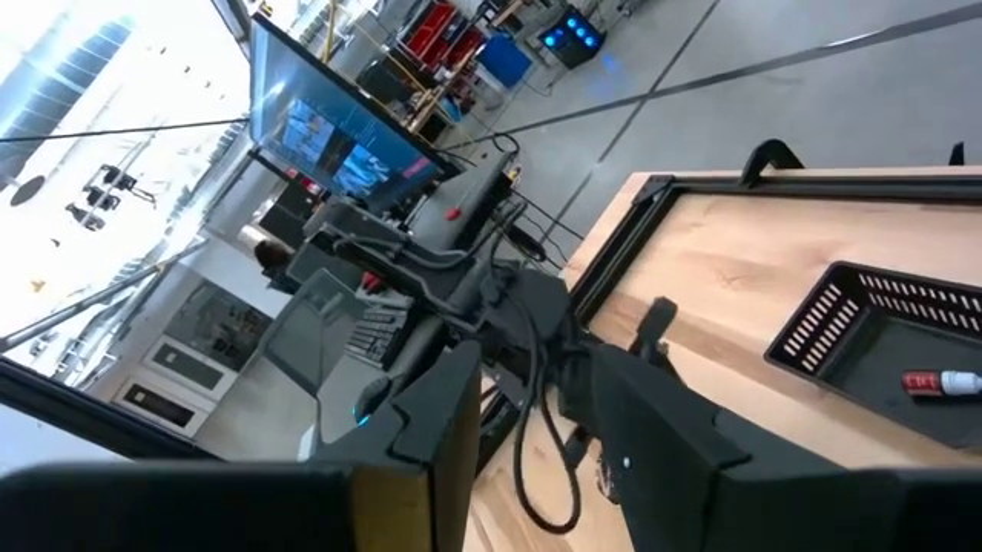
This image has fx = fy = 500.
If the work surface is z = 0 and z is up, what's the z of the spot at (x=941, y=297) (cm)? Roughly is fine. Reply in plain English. The spot at (x=941, y=297) is 4 cm above the work surface.
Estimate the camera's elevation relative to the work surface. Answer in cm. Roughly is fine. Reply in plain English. The camera is 45 cm above the work surface.
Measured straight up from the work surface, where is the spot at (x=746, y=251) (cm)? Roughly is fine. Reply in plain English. The spot at (x=746, y=251) is 0 cm above the work surface.
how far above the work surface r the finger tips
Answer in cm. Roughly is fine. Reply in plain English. The tool tip's height over the work surface is 39 cm.
